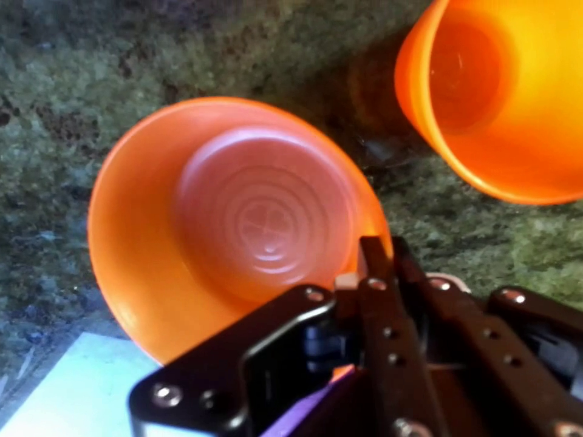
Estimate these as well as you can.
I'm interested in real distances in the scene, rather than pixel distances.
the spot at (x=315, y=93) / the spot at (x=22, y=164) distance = 14 cm
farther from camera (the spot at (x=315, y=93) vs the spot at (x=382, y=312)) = the spot at (x=315, y=93)
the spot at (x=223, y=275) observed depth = 21 cm
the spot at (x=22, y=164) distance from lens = 21 cm
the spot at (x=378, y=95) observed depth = 20 cm
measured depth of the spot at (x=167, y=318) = 19 cm
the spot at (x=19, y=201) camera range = 22 cm
